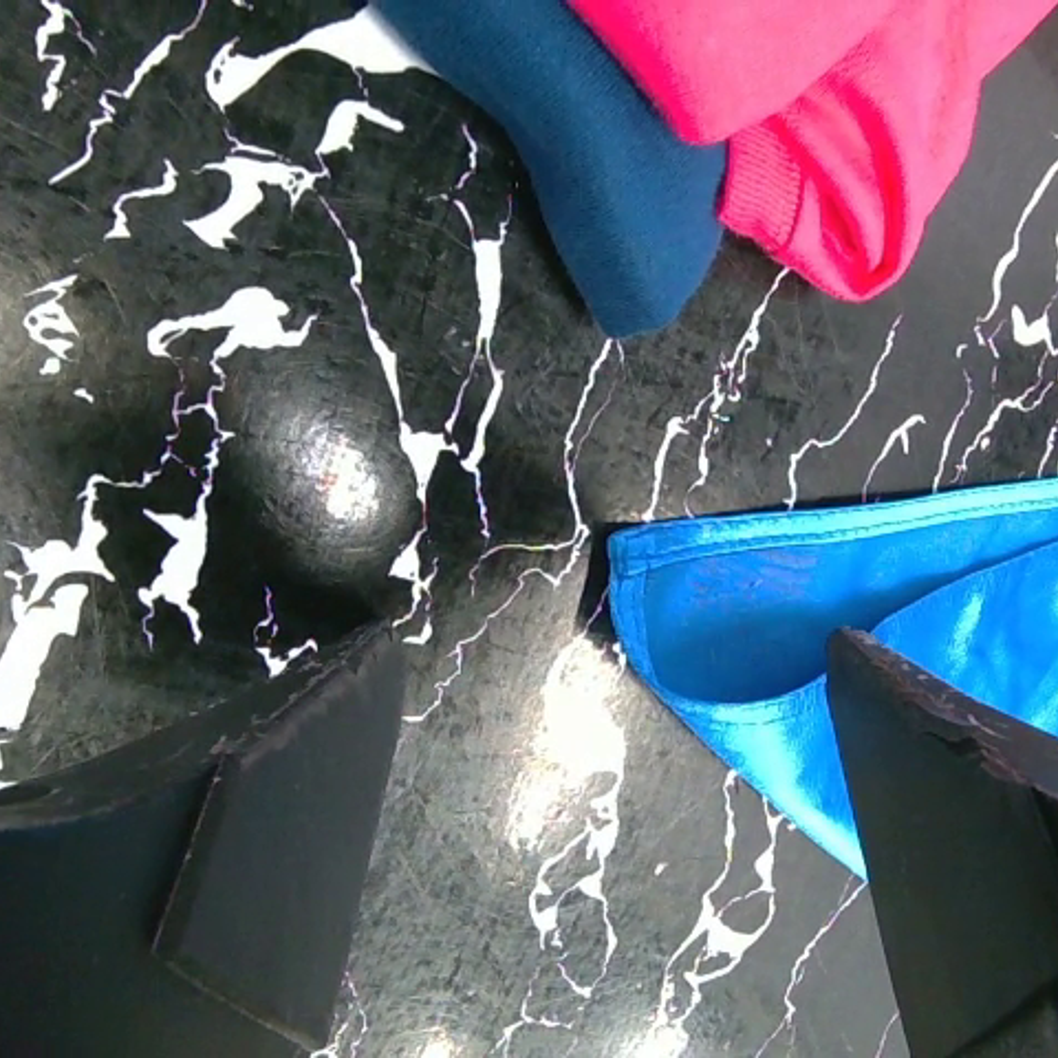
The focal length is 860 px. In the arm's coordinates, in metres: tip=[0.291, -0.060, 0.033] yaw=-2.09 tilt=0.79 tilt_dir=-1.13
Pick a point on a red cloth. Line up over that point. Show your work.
Red cloth: at (840, 100)
Where the gripper would land: (558, 607)
Gap right in the image ≈ 0.042 m
Gap up in the image ≈ 0.093 m
Image right, in the arm's axes = (cos(yaw), sin(yaw)) = (cos(-2.09), sin(-2.09)) = (-0.496, -0.868)
Image up, in the arm's axes = (-sin(yaw), cos(yaw)) = (0.868, -0.496)
Move = gap right × image right + gap up × image up = 0.042 × (-0.496, -0.868) + 0.093 × (0.868, -0.496) = (0.060, -0.083) m
New position = tip + move = (0.291, -0.060) + (0.060, -0.083) = (0.351, -0.143) m
Length of the move = √(0.060² + (-0.083)²) = 0.102 m
Lined up before moving (within 0.02 m)? 0.102 ≥ 0.02, so no
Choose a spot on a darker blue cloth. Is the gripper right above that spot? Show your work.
Darker blue cloth: at (624, 192)
Where the gripper would land: (558, 607)
Gap right in the image ≈ -0.001 m
Gap up in the image ≈ 0.074 m
Image right, in the arm's axes = (cos(yaw), sin(yaw)) = (cos(-2.09), sin(-2.09)) = (-0.496, -0.868)
Image up, in the arm's axes = (-sin(yaw), cos(yaw)) = (0.868, -0.496)
Move = gap right × image right + gap up × image up = -0.001 × (-0.496, -0.868) + 0.074 × (0.868, -0.496) = (0.065, -0.036) m
New position = tip + move = (0.291, -0.060) + (0.065, -0.036) = (0.356, -0.096) m
Length of the move = √(0.065² + (-0.036)²) = 0.074 m
Lined up (within 0.02 m)? 0.074 ≥ 0.02, so no
